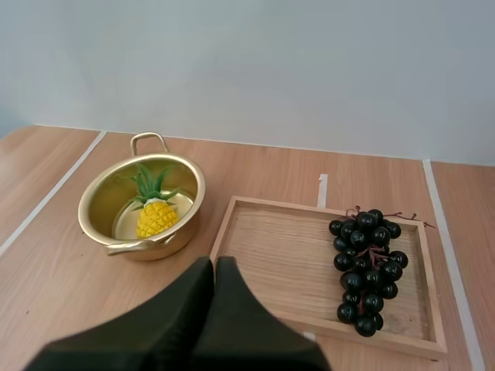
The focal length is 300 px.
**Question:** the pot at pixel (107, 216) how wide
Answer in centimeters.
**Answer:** approx. 16.0 centimeters

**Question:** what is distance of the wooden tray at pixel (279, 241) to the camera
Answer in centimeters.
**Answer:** approx. 40.3 centimeters

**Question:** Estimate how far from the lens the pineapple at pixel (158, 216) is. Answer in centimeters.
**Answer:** approx. 38.3 centimeters

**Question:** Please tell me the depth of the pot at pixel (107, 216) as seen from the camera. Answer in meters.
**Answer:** approx. 0.428 meters

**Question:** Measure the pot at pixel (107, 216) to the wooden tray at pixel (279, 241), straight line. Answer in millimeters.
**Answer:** approx. 248 millimeters

